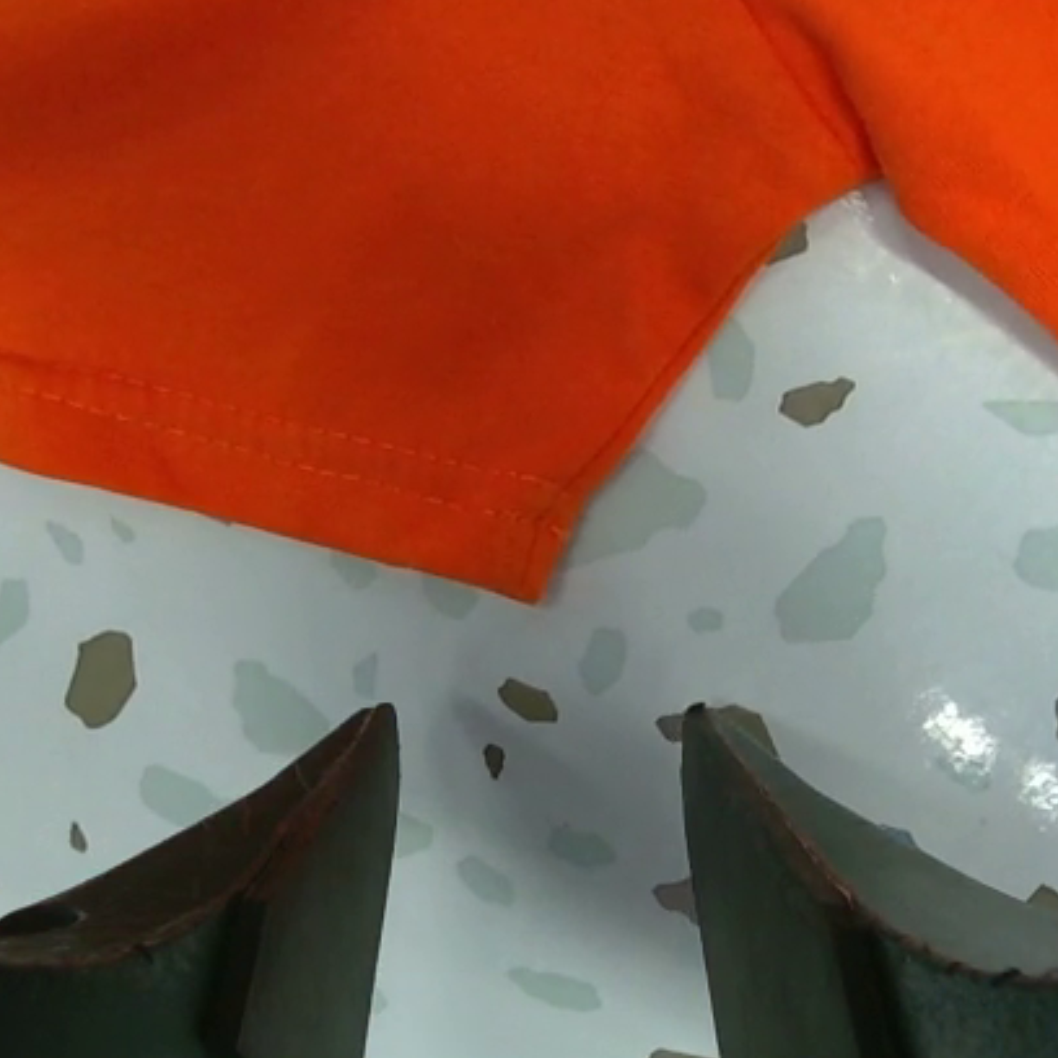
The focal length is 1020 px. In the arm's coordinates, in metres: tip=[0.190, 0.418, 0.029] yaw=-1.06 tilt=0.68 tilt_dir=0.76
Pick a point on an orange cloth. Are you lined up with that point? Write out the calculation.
Orange cloth: pixel (328, 260)
Going straight down, the gripper lands at: (560, 703)
Gap right in the picture ≈ -0.033 m
Gap up in the picture ≈ 0.069 m
Picture right, in the arm's axes = (cos(yaw), sin(yaw)) = (cos(-1.06), sin(-1.06)) = (0.489, -0.872)
Picture up, in the arm's axes = (-sin(yaw), cos(yaw)) = (0.872, 0.489)
Move = gap right × picture right + gap up × picture up = -0.033 × (0.489, -0.872) + 0.069 × (0.872, 0.489) = (0.044, 0.063) m
Goal = tip + move = (0.190, 0.418) + (0.044, 0.063) = (0.234, 0.481) m
Distance to move = √(0.044² + 0.063²) = 0.077 m
Lined up (within 0.02 m)? 0.077 ≥ 0.02, so no
